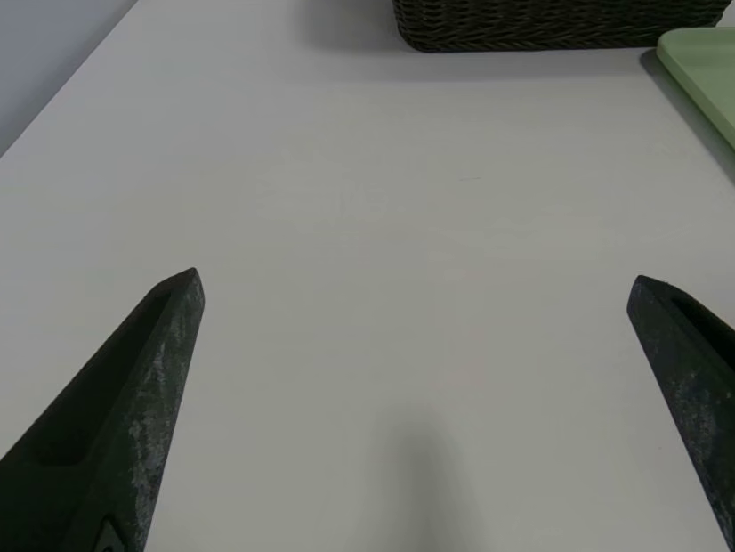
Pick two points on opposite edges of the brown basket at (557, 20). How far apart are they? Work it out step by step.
True span ≈ 23.7 cm
Edges: (395, 18), (721, 18)
Apparent span = 721 - 395 = 326 px
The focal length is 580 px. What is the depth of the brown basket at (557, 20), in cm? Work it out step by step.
Depth = focal length · true span / apparent span = 580 · 23.7 / 326 = 42.2 cm
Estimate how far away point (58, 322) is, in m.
0.24
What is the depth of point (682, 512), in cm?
17.4
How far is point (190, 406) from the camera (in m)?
0.21
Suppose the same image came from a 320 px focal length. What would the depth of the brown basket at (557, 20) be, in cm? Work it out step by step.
Depth = focal length · true span / apparent span = 320 · 23.7 / 326 = 23.3 cm
